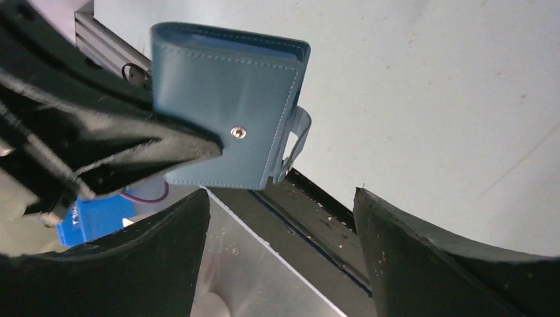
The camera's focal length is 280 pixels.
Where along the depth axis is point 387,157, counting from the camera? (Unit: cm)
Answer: 29
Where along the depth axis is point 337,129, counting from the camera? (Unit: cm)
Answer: 32
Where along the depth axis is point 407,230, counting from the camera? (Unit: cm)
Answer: 9
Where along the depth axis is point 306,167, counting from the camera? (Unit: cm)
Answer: 36
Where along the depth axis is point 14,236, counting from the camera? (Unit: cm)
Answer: 106
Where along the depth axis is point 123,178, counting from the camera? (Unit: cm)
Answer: 17
